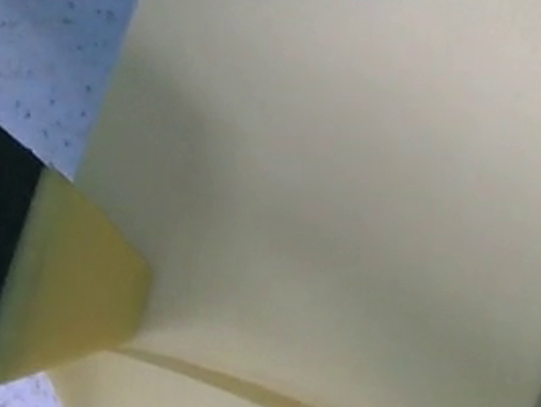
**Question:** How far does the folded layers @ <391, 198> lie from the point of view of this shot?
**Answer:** 146 mm

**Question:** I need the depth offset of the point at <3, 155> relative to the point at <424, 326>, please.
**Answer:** -23 mm

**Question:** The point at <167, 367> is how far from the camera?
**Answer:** 156 mm

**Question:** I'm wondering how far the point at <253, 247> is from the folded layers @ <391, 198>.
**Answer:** 28 mm

